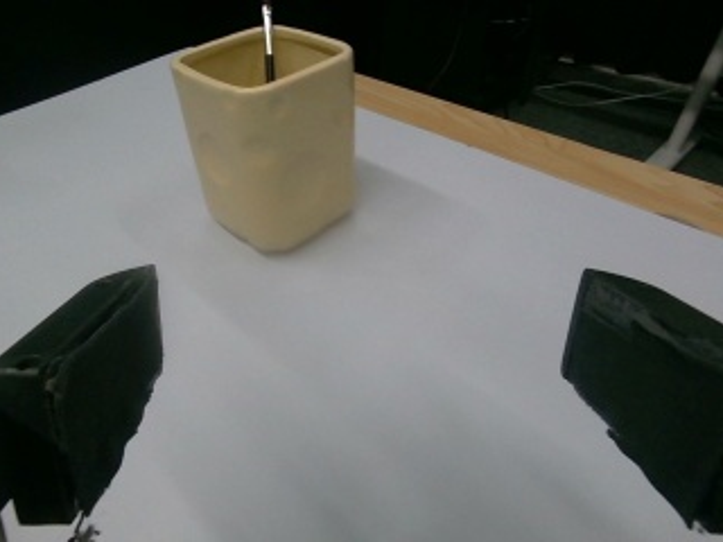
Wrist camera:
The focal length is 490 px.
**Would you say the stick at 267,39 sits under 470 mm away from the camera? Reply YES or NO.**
YES

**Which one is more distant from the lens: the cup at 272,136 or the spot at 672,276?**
the spot at 672,276

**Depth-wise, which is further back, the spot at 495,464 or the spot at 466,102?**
the spot at 466,102

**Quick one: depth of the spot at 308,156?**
~275 mm

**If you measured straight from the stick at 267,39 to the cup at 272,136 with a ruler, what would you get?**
~86 mm

